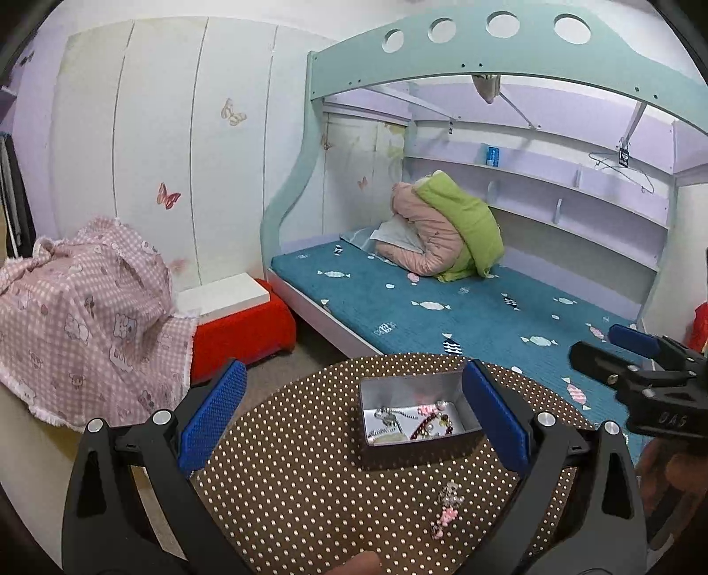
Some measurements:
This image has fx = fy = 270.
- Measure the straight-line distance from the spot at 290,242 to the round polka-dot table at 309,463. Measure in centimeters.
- 141 cm
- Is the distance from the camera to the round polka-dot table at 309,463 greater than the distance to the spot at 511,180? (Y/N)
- N
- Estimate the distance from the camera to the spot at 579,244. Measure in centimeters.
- 116 cm
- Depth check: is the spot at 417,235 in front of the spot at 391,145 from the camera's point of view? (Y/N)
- Y
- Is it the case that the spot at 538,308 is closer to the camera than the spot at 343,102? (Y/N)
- Y
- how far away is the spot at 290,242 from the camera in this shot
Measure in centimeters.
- 156 cm
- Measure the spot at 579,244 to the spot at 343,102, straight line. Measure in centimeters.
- 162 cm
